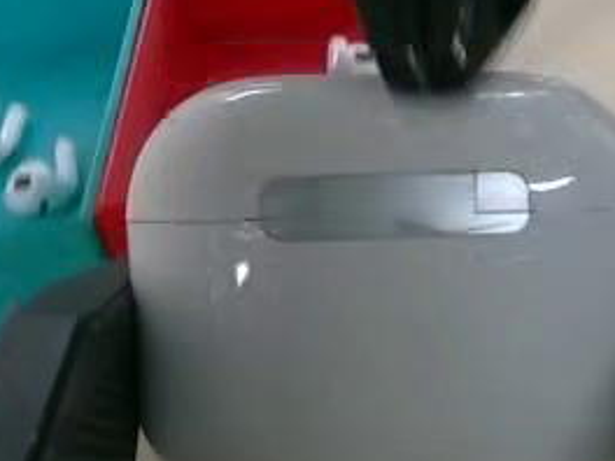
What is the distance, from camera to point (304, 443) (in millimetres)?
85

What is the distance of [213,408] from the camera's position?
0.09 meters

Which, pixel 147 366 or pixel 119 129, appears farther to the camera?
pixel 119 129

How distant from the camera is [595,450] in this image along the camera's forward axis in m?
0.08

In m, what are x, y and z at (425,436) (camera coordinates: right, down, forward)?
(0.011, 0.019, 0.084)

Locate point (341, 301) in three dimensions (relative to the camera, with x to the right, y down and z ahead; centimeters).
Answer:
(0.3, 0.7, 8.5)

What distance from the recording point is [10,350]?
0.255 feet

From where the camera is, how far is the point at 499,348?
8.4 cm

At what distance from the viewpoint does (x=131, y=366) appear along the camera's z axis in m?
0.09

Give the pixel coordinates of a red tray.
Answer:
(250, 19)

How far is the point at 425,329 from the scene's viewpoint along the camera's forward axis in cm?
8.5

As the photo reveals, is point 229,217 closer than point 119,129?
Yes

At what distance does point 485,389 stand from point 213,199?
3.1cm

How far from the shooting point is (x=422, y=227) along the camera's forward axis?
0.09 meters

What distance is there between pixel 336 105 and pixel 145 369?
0.03 meters

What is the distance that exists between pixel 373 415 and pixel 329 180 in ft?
0.07
